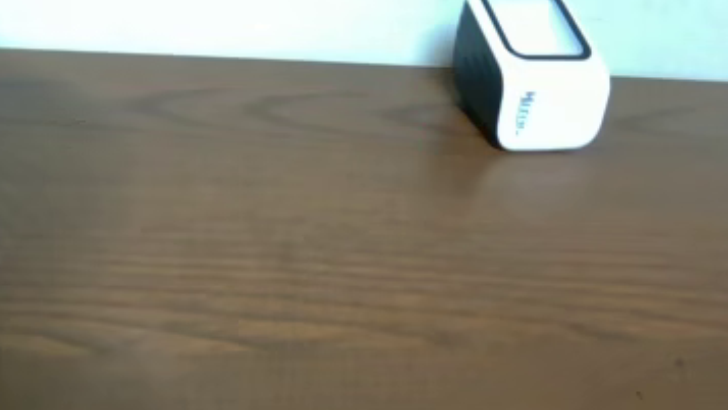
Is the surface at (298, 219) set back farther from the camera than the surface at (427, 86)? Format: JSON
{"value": false}
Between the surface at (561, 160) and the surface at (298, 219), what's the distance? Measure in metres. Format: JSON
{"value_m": 0.222}
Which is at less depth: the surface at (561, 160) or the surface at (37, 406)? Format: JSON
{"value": "surface at (37, 406)"}
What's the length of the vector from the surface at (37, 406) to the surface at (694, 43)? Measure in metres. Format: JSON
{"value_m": 0.653}
